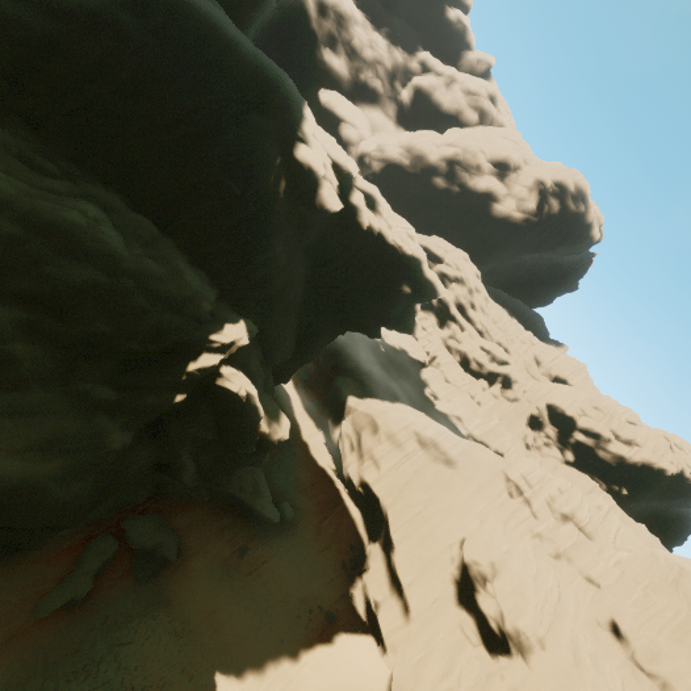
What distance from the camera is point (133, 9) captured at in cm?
1680

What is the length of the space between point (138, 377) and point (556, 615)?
2827 centimetres

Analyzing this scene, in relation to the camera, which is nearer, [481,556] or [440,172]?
[481,556]

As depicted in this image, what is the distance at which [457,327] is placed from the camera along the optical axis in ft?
176

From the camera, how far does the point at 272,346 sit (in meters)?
24.4

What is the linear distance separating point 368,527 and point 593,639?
15.7 metres

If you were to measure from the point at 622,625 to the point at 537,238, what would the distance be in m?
64.1

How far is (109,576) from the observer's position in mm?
18643

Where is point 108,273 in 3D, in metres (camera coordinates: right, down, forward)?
(-8.83, -2.66, 15.07)

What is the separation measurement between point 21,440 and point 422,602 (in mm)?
25584

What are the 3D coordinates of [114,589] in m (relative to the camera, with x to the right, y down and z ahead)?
(-10.72, 11.31, 18.78)

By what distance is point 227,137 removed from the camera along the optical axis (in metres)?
19.5

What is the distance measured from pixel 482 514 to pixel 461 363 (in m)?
21.6

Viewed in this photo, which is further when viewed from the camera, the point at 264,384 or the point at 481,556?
the point at 481,556

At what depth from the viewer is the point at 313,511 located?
33.1 metres

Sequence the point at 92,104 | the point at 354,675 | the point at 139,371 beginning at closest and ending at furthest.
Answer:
the point at 139,371 → the point at 92,104 → the point at 354,675

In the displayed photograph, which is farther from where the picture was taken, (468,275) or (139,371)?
(468,275)

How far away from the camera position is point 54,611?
1555 centimetres

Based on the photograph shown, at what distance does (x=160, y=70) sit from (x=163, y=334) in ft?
38.1

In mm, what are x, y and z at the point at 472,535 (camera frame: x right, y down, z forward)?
(8690, 13153, 29723)

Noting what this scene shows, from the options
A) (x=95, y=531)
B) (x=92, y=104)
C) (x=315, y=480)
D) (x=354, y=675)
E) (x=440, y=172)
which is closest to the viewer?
(x=92, y=104)

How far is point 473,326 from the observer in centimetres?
5575

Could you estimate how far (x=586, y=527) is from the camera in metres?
34.1
